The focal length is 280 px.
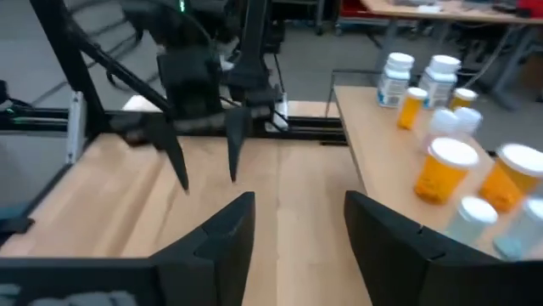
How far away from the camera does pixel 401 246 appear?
67 mm

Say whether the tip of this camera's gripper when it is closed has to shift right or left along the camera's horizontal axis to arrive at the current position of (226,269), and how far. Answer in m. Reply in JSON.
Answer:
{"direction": "left", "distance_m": 0.022}

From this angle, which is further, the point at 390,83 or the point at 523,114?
the point at 523,114

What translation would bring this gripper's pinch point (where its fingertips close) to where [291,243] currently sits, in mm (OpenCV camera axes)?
(19, 122, 327)

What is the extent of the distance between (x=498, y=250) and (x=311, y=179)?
317 millimetres

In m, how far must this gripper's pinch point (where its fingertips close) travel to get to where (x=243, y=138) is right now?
0.213

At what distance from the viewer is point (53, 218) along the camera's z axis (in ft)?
1.512

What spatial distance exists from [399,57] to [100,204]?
1.871ft

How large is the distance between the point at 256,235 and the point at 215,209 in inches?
3.54

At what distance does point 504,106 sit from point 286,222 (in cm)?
295.1

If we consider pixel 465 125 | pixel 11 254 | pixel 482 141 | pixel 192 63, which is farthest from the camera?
pixel 482 141

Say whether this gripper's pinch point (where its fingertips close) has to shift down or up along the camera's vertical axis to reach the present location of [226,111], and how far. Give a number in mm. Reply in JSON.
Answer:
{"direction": "up", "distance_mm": 69}

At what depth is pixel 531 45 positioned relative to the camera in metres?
2.431

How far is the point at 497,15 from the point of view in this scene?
2028mm

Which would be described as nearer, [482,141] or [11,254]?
[11,254]

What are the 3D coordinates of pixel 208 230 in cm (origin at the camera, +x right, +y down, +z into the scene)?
(-1.7, 2.0, 7.1)

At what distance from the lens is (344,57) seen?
132.46 inches

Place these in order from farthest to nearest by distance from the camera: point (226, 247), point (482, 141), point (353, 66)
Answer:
point (353, 66) → point (482, 141) → point (226, 247)

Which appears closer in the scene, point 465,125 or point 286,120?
point 465,125

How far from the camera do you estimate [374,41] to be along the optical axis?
147.77 inches

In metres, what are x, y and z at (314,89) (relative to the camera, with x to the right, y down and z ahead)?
(0.409, -0.637, 2.692)

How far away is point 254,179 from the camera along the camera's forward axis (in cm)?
54.2

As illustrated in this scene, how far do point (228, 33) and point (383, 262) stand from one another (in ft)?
1.174

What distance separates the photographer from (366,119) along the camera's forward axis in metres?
0.448

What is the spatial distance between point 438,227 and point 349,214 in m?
0.247

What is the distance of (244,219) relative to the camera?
0.082 metres

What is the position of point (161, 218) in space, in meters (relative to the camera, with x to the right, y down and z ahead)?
(-0.190, 0.108, 0.468)
